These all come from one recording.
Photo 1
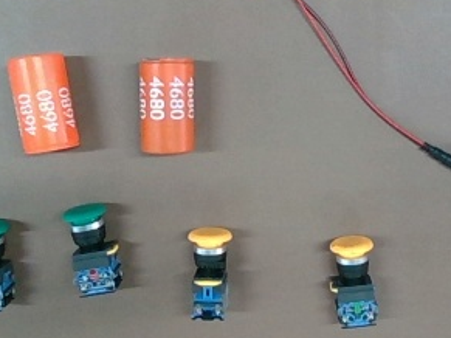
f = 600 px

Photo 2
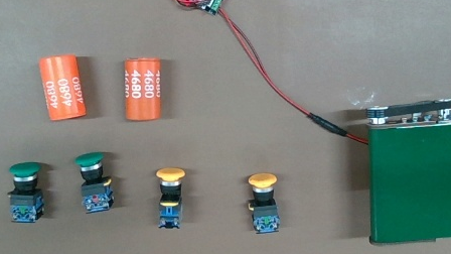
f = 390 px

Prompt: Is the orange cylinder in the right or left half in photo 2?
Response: left

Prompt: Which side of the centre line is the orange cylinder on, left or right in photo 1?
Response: left

